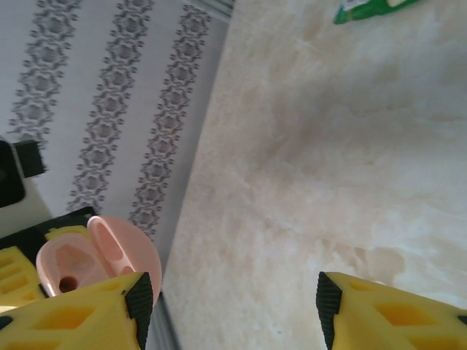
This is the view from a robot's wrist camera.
From the camera's view, does the green snack packet near (346,12) add to the count of things on the gripper's right side?
Options: yes | no
yes
If a hook dragged the green snack packet near (346,12) horizontally until it lined up with the picture's centre, would it move left or right?
Options: right | left
left
